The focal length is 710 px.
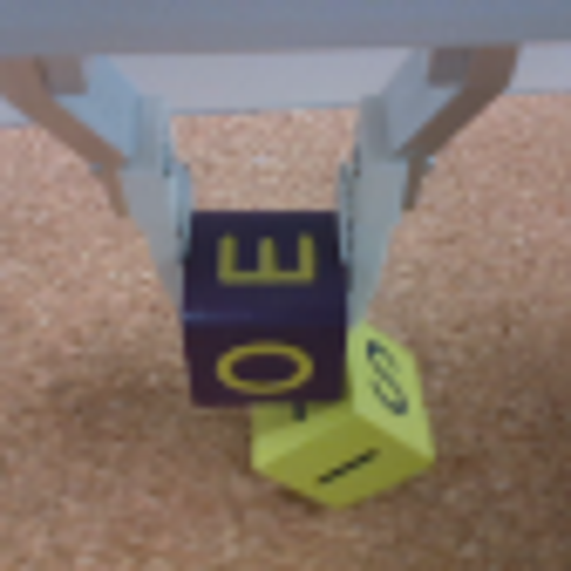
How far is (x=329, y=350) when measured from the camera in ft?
0.557

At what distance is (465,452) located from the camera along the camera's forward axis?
0.220 metres

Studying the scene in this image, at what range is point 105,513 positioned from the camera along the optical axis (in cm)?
19.2

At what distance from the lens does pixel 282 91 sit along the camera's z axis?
0.344 metres

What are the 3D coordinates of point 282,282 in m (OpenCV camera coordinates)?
(-0.002, -0.001, 0.166)

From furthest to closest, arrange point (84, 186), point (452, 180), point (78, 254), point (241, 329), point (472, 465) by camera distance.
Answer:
point (452, 180) → point (84, 186) → point (78, 254) → point (472, 465) → point (241, 329)

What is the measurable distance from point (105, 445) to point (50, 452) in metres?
0.015

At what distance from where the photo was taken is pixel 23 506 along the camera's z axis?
191 mm

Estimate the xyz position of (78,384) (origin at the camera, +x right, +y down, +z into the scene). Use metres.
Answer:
(-0.065, 0.030, 0.219)

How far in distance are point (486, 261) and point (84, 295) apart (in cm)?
15.2

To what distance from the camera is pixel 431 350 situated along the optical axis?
0.246m

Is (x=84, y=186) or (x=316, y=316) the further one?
(x=84, y=186)

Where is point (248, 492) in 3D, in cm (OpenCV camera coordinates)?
(-1.2, 5.8, 20.1)

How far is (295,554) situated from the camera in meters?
0.190

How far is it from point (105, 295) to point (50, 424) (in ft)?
0.170

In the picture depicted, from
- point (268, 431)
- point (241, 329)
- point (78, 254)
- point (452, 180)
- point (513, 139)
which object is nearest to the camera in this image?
point (241, 329)

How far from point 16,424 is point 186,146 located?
0.483 ft

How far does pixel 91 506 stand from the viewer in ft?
0.634

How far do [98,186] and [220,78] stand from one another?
0.303ft

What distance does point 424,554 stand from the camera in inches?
7.70

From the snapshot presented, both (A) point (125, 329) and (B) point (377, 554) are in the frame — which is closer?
(B) point (377, 554)

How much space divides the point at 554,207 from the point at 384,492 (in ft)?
0.546

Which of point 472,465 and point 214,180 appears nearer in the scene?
point 472,465
